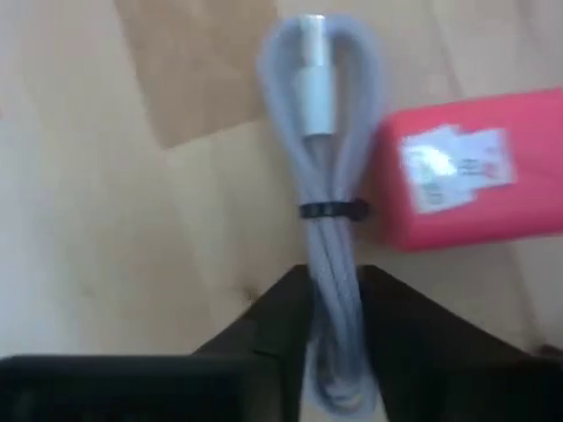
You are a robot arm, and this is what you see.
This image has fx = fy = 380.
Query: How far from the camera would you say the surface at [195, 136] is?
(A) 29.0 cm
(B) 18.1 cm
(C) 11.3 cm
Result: C
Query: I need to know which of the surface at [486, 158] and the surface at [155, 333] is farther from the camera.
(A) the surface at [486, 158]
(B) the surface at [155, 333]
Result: B
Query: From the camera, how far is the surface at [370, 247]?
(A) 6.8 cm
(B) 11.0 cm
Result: B
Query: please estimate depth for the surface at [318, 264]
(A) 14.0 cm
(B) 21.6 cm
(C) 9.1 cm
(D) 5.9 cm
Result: C
